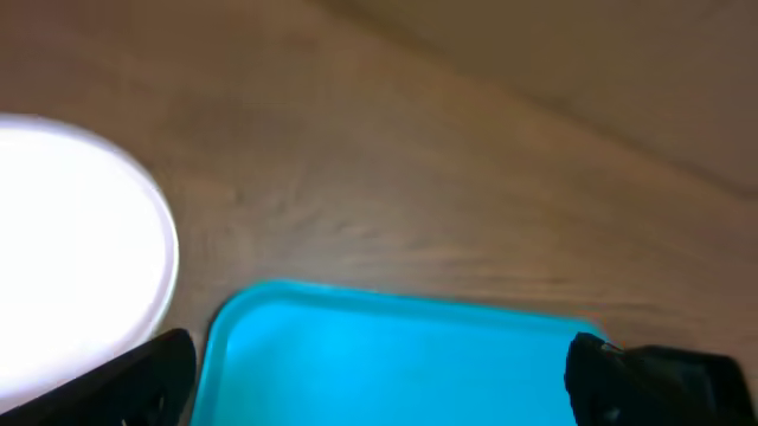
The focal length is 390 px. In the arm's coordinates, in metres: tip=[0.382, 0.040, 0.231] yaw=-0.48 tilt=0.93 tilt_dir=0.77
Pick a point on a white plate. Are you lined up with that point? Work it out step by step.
White plate: at (71, 250)
Going straight down, the gripper lands at: (258, 369)
Gap right in the image ~ -0.137 m
Gap up in the image ~ 0.073 m
Image right, in the arm's axes = (cos(yaw), sin(yaw)) = (cos(-0.48), sin(-0.48)) = (0.887, -0.462)
Image up, in the arm's axes = (-sin(yaw), cos(yaw)) = (0.462, 0.887)
Move = gap right * image right + gap up * image up = -0.137 * (0.887, -0.462) + 0.073 * (0.462, 0.887) = (-0.088, 0.128) m
New position = tip + move = (0.382, 0.040) + (-0.088, 0.128) = (0.294, 0.168) m
Length of the move = sqrt((-0.088)**2 + 0.128**2) = 0.155 m
Lined up (within 0.02 m)? 0.155 >= 0.02, so no
